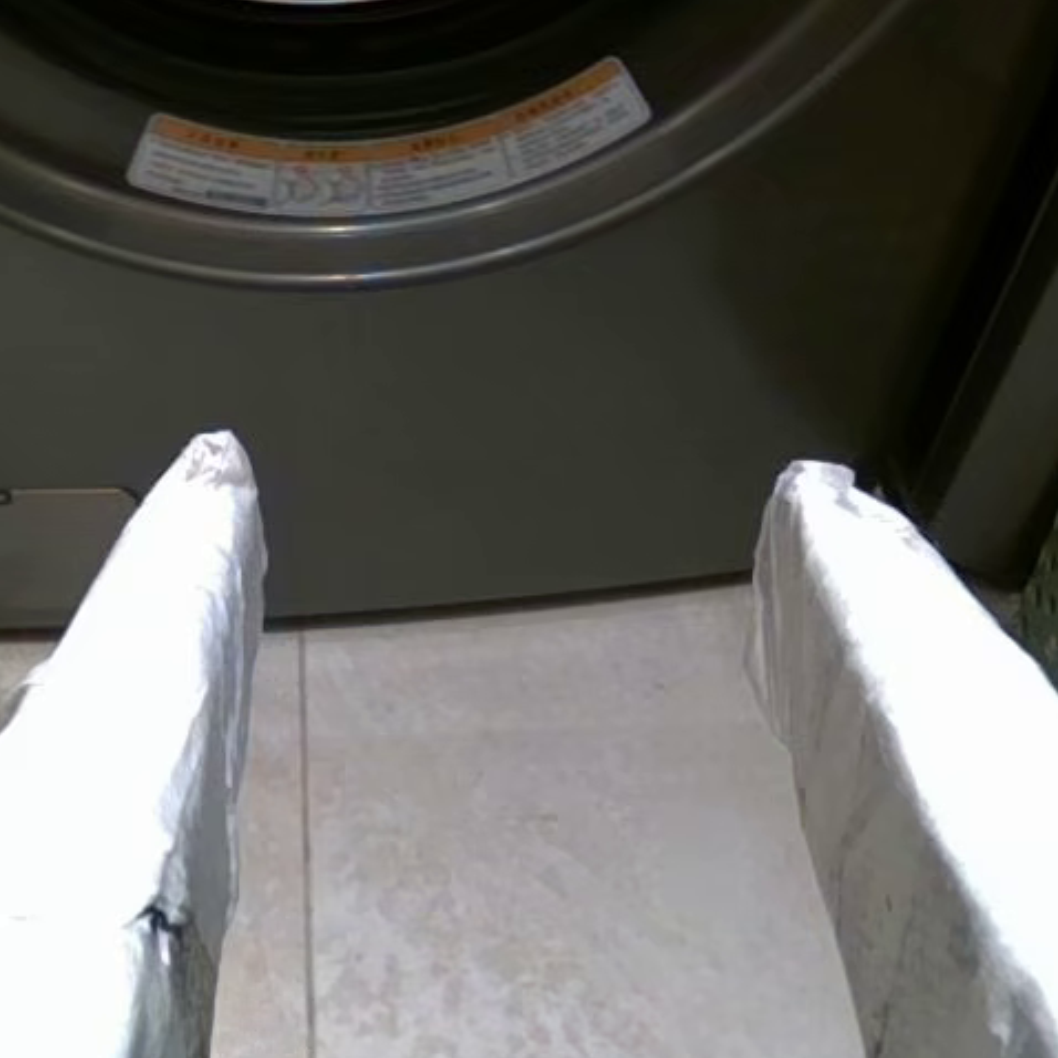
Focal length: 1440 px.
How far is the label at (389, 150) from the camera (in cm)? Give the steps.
True size ≈ 23.5 cm
Endpoints: (130, 183), (650, 117)
Size in pixels = √((650 - 130)² + (183 - 117)²) = 524 px
Depth = focal length × true size / size in pixels = 1440 × 23.5 / 524 = 64.6 cm
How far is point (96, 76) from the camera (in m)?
0.610
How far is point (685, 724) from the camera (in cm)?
86.7
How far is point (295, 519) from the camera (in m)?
0.810
